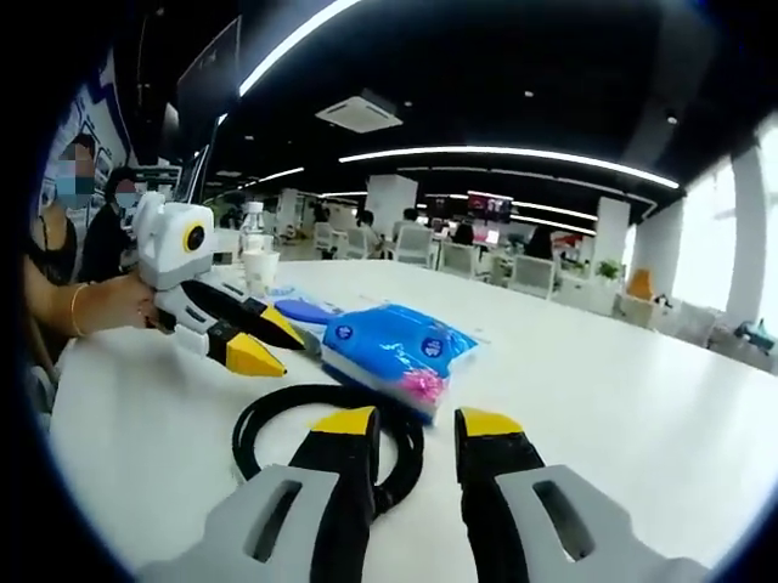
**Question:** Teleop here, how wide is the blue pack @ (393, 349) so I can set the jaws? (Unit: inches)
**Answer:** 3.2 inches

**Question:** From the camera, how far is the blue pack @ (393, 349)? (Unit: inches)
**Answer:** 8.8 inches

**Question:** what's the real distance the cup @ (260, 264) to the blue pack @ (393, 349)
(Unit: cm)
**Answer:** 33.5 centimetres

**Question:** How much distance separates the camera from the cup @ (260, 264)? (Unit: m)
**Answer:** 0.411 metres

